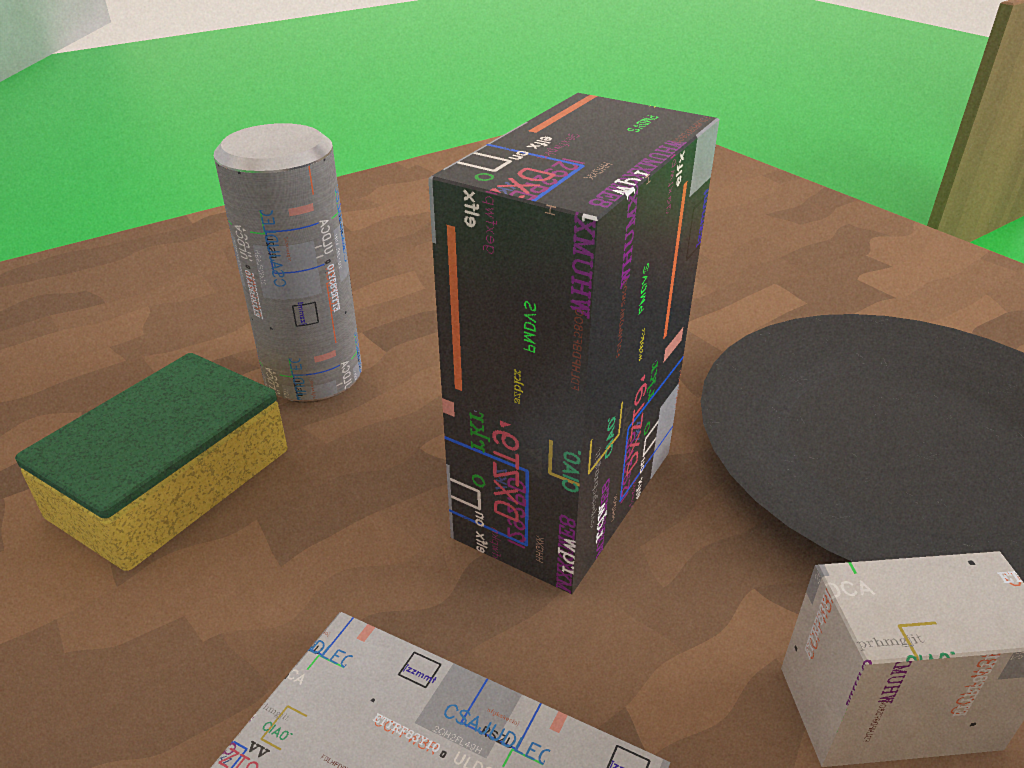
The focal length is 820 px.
Which of these two is further from the camera: the box at (909, 658), the sponge at (154, 457)?
sponge
Tell me if the surface at (38, 202) is nearer to the camera than 48 inches. Return a boolean.
False
hey which is further back, the surface at (393, 713) or the can at (291, 257)
can at (291, 257)
Of the surface at (183, 69) and the plate at (876, 434), which lies nearer to the camera?
plate at (876, 434)
Depth to the surface at (474, 680), please. Report lengths in inches. Roughly is fine. Just the number.
11
What's the camera's distance to the surface at (835, 656) in inches? Roughly is fine. Just the number.
10
